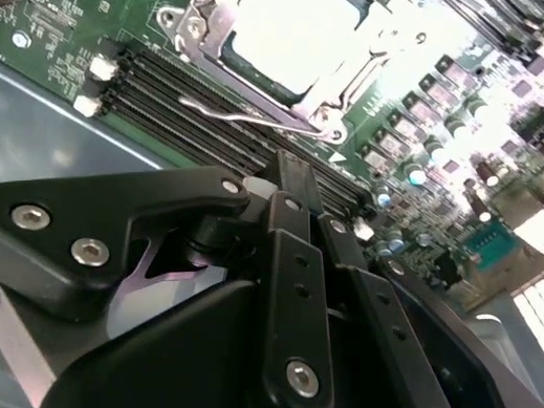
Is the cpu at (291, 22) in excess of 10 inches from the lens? No
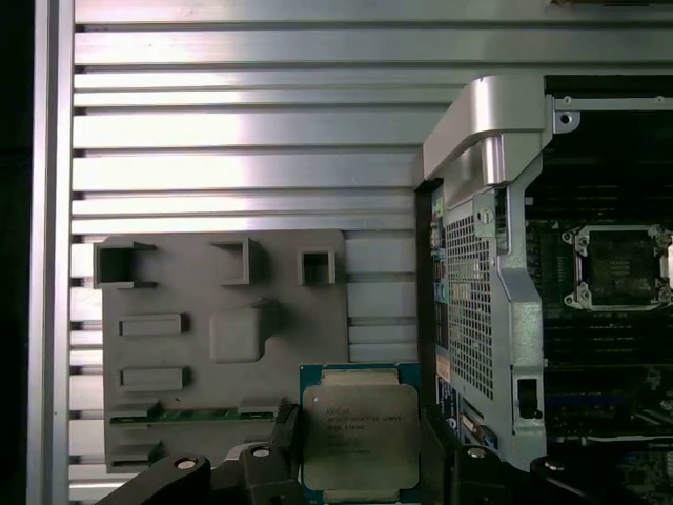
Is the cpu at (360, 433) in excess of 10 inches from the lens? No
